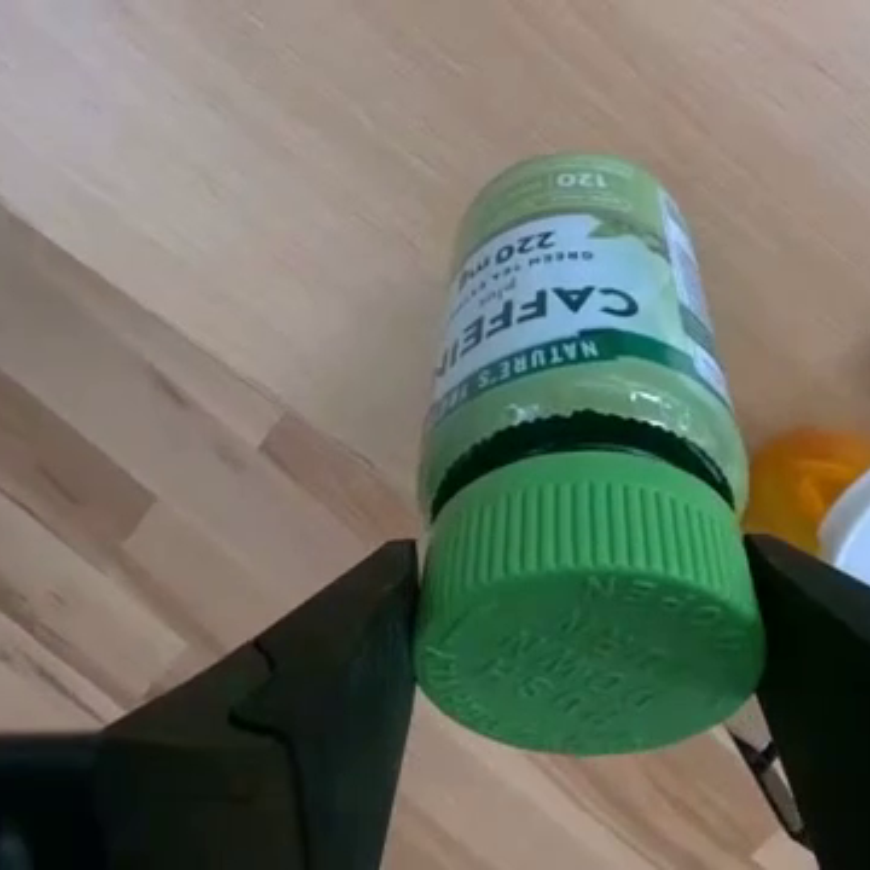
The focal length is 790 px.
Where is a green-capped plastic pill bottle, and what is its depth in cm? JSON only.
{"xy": [590, 651], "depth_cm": 8.8}
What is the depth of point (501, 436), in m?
0.098
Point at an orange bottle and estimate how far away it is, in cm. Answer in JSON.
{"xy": [813, 460], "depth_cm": 17.4}
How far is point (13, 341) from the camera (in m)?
0.326
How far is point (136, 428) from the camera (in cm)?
33.0
